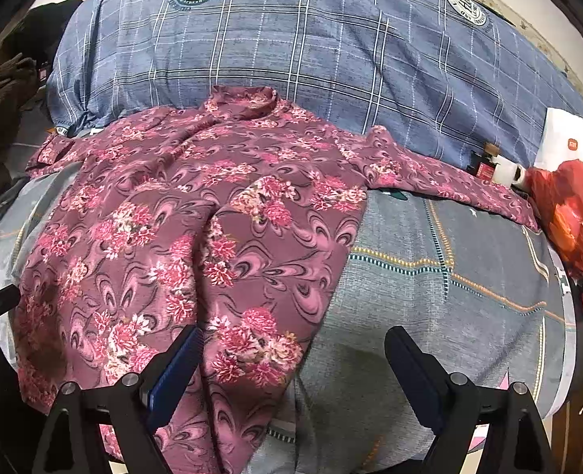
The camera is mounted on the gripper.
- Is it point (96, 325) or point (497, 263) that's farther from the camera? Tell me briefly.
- Given point (96, 325) and point (497, 263), the farther one from the lens is point (497, 263).
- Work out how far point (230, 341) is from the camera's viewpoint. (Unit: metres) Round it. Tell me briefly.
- Point (230, 341) lies at roughly 0.15 meters from the camera.
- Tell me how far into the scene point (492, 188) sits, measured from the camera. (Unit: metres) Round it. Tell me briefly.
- The range from the camera to point (492, 188) is 0.35 meters.
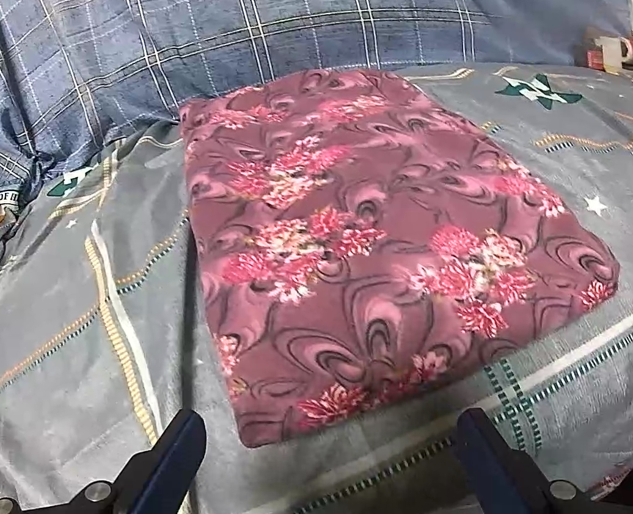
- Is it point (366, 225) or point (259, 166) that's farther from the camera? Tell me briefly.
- Given point (366, 225) and point (259, 166), the farther one from the lens is point (259, 166).
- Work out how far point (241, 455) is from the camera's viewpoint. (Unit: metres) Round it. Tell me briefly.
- Point (241, 455) lies at roughly 0.14 meters from the camera.
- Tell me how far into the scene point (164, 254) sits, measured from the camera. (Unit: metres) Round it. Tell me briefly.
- The range from the camera to point (164, 254) is 0.24 meters.
